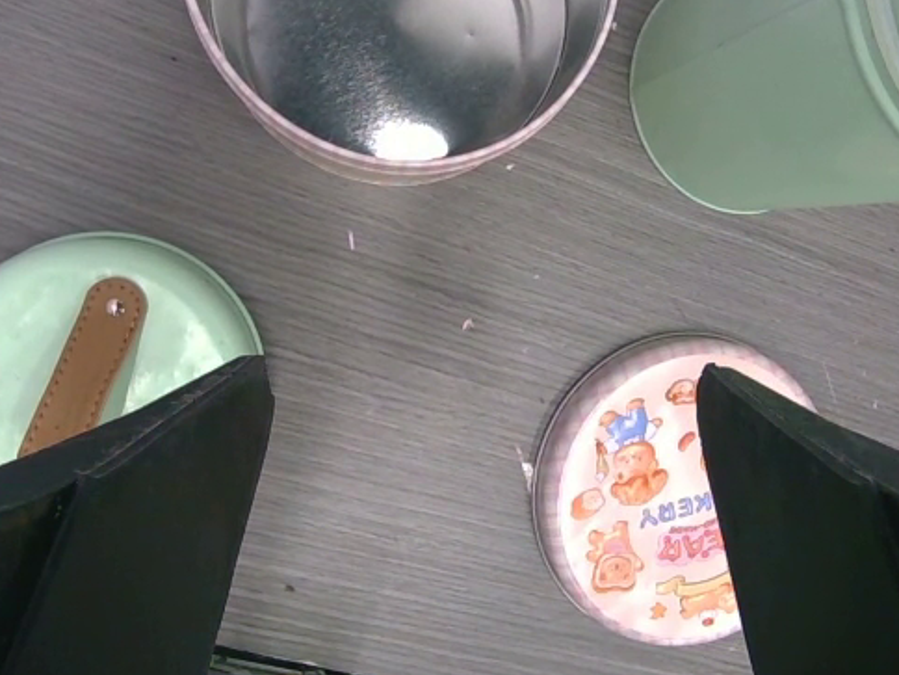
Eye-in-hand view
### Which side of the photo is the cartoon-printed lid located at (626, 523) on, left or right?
right

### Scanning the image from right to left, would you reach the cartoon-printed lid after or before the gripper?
before

